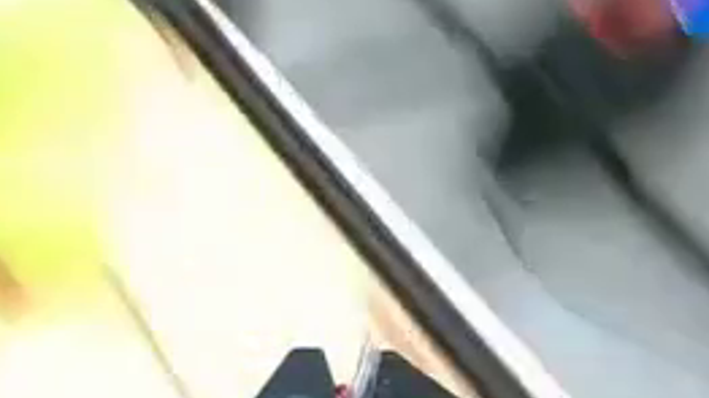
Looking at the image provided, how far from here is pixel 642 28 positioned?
166.5 centimetres

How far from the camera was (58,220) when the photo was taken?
0.48 m

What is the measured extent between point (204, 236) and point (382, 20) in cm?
168.8

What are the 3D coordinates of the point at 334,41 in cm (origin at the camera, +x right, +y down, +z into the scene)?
(-5.2, -35.9, 205.6)

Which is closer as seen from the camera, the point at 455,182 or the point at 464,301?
the point at 464,301

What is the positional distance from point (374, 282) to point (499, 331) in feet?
0.25

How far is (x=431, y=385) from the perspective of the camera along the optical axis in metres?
0.10

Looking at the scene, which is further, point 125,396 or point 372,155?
point 372,155

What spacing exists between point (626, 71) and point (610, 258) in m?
0.36

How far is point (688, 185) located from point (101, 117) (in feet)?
5.62

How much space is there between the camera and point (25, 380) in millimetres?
438

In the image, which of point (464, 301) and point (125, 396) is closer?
point (125, 396)

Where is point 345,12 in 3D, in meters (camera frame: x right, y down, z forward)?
(-0.028, -0.444, 2.136)

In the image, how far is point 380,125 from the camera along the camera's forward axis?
6.200 ft

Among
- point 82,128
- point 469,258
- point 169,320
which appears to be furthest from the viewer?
point 469,258

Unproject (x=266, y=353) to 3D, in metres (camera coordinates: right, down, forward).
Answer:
(-0.049, 0.084, 0.475)

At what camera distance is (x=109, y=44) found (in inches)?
19.46

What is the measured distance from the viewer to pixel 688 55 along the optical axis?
1847 mm

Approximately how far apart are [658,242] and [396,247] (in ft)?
4.61

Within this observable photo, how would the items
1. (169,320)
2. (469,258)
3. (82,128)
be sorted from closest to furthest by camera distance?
(82,128) < (169,320) < (469,258)

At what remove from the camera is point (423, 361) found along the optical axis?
1.598ft

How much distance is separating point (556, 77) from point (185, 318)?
1225mm

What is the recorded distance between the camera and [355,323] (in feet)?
1.63
